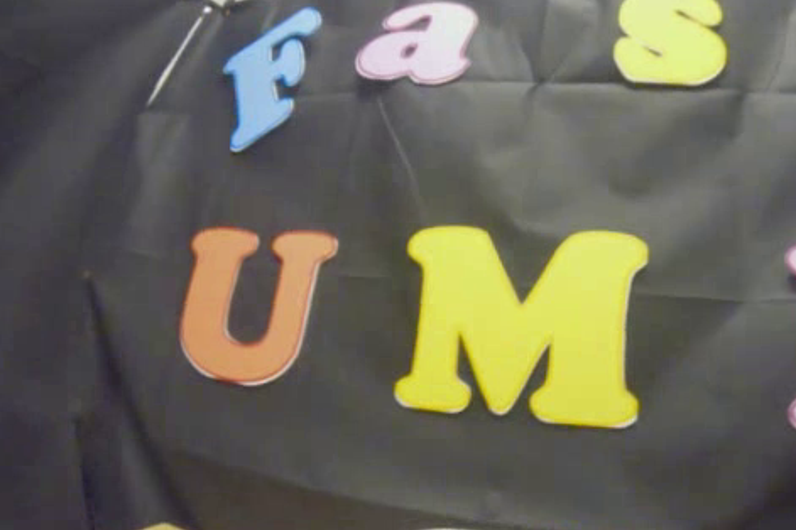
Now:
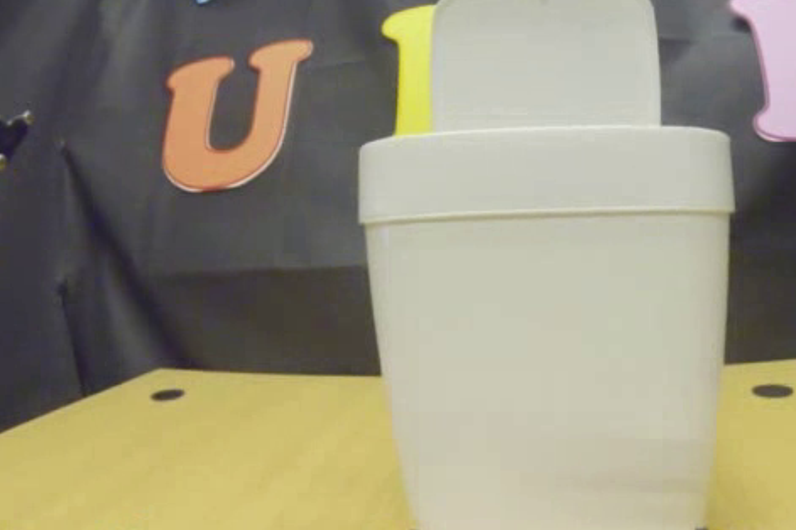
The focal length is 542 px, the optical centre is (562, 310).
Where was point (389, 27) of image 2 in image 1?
[415, 246]
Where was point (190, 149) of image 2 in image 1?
[208, 329]
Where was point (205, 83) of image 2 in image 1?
[228, 257]
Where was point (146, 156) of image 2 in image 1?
[166, 320]
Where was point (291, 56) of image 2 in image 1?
[315, 252]
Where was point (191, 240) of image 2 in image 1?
[204, 425]
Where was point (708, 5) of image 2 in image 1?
[765, 254]
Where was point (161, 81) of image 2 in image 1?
[186, 239]
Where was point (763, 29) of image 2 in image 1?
out of view
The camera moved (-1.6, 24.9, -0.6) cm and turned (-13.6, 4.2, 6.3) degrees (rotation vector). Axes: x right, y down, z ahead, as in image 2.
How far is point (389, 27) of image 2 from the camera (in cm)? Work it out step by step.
Same point in image 1: (415, 246)
Lens distortion: too large to triangulate
Depth by eye ≈ 72.2 cm
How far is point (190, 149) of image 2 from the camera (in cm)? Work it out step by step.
Same point in image 1: (208, 329)
Lens distortion: too large to triangulate
Depth by eye ≈ 74.7 cm
